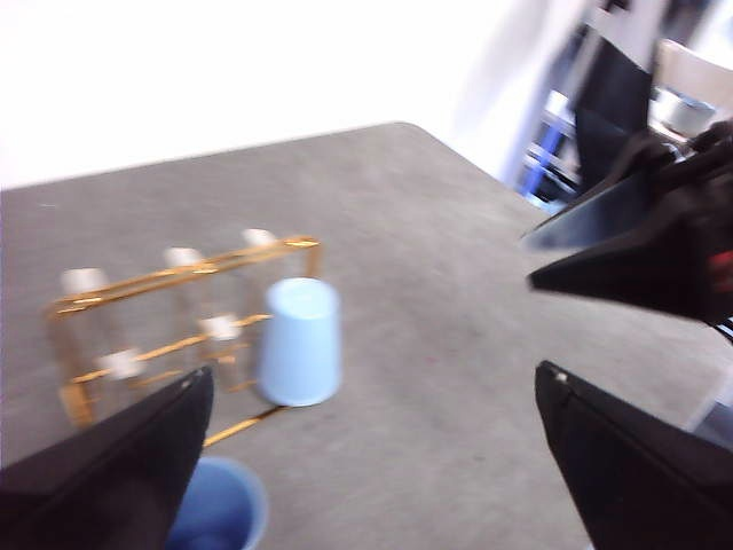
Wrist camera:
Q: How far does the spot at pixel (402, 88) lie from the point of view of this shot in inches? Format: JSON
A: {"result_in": 42.3}
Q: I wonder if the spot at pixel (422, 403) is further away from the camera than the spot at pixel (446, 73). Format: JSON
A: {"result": false}
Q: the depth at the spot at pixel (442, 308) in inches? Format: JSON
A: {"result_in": 29.1}
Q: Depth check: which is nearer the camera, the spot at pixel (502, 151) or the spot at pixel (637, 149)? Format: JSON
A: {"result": "spot at pixel (637, 149)"}
